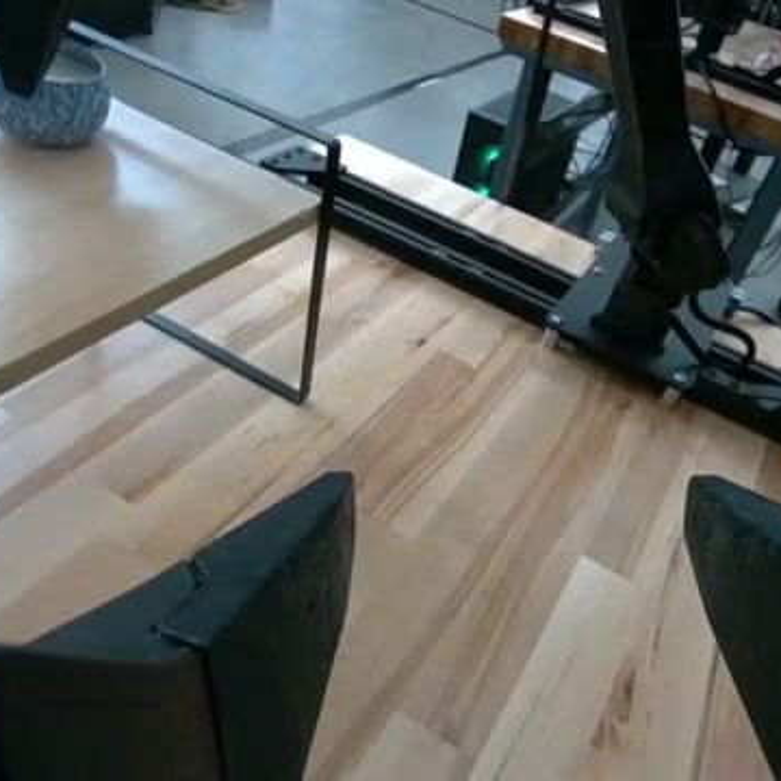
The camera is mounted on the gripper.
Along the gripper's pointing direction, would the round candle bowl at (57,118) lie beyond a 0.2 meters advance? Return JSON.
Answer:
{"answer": true}
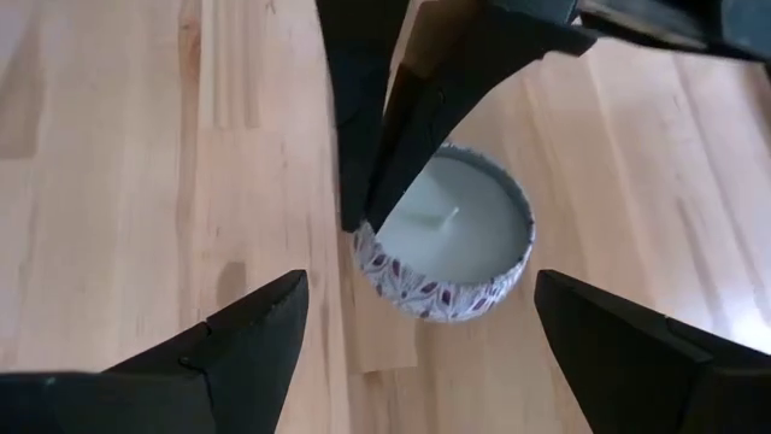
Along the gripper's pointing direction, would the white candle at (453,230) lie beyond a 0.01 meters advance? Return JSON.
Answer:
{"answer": true}
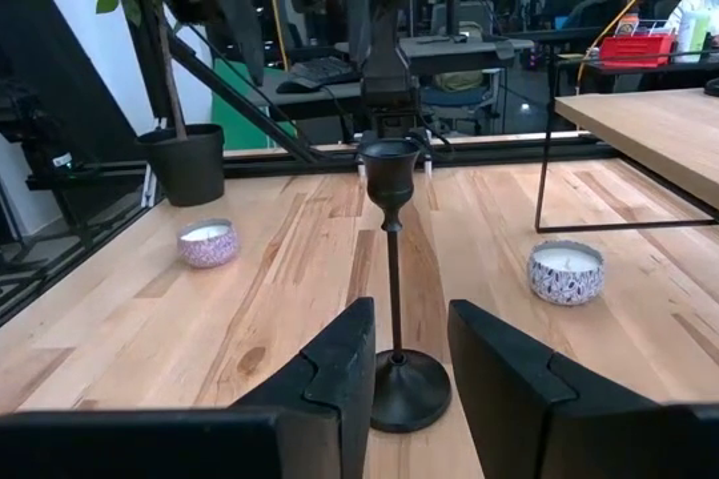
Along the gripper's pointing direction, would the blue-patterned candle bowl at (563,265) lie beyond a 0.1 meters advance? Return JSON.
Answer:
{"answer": true}
